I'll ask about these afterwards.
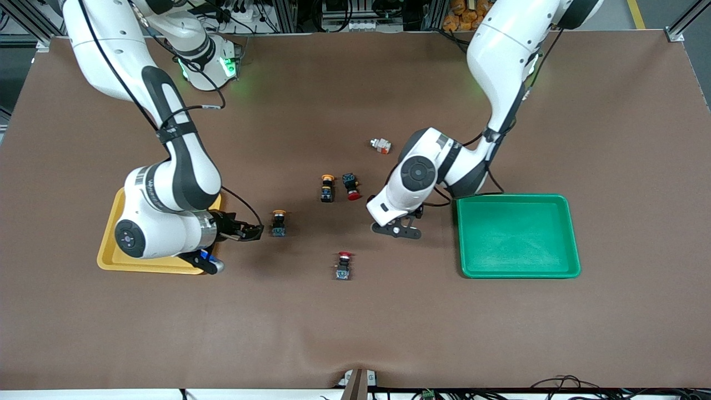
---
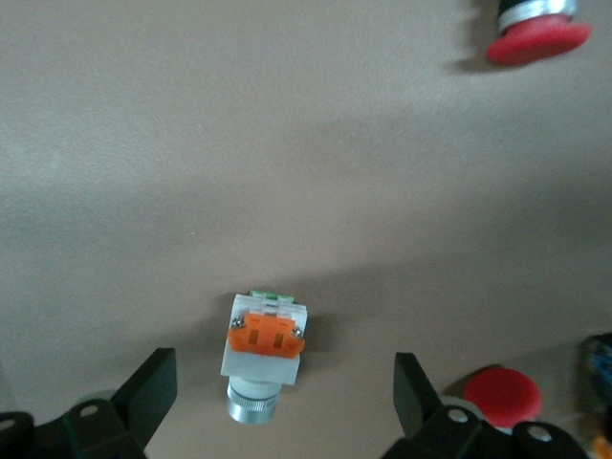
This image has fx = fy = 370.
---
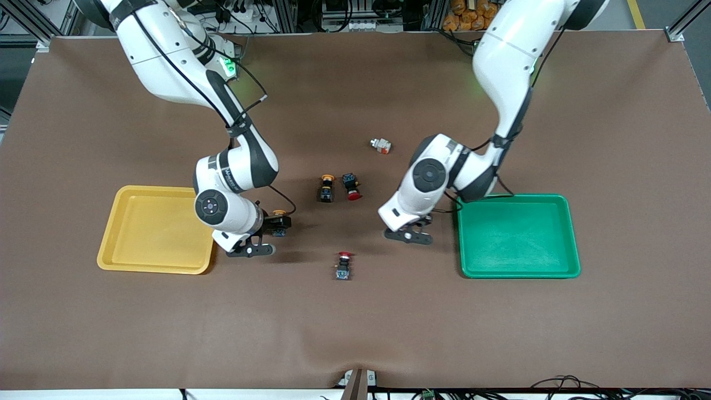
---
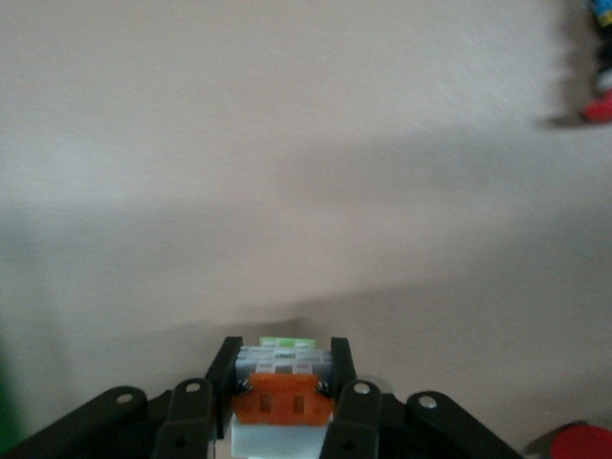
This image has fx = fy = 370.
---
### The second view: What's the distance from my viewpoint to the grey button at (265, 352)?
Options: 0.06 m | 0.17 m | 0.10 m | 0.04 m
0.17 m

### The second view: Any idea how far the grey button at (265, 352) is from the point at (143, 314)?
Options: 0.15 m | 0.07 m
0.07 m

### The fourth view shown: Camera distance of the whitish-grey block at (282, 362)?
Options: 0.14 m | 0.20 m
0.14 m

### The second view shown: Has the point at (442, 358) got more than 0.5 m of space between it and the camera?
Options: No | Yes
No

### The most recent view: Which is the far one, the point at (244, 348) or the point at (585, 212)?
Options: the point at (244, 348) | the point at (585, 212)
the point at (585, 212)

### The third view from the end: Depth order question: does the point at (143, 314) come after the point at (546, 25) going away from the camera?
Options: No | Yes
Yes

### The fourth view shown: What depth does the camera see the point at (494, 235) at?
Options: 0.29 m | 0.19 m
0.19 m

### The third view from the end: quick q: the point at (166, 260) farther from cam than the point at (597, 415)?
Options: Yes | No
No

